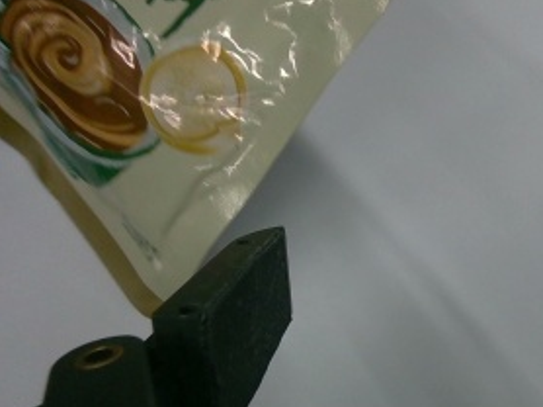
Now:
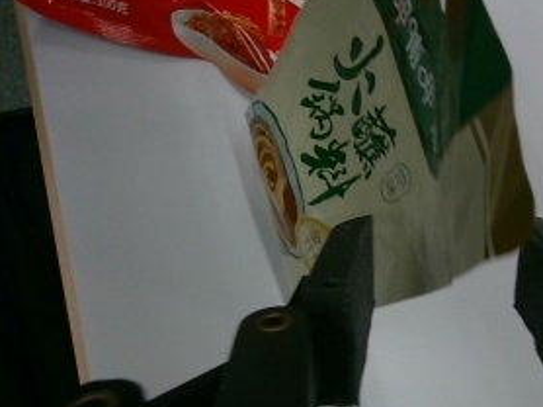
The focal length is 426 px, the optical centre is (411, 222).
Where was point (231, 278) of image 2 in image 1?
[64, 241]
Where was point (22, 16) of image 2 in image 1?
out of view
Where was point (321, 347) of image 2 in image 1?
on the gripper
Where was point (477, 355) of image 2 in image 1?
[471, 257]
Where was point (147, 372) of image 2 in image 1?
out of view
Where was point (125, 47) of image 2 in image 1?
out of view
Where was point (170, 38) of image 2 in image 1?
out of view
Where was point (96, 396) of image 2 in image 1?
on the gripper
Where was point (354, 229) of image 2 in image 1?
on the gripper
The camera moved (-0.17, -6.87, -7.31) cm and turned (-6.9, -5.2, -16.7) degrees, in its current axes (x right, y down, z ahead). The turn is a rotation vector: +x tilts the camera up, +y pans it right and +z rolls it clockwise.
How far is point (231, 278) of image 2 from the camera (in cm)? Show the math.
In image 1: (64, 241)
Lens distortion: small
Corrected for the turn = (64, 241) rotated by (6.9, 5.2, 16.7) degrees = (135, 100)
Disparity in y = 100 - 278 = -178 px
Pixels from centre = 100 - 222 = -122 px
Depth = (focal length * move down - pixels from centre * move ahead) / disparity = (426 * (-6.87) - (-122) * (-7.31)) / (-178) = (-2926.62 - 891.82) / (-178) = -3818.44 / (-178) = 21.5 cm
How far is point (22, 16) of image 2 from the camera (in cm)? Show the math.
In image 1: out of view, so can't triangulate
Estimated depth ~ 23.5 cm
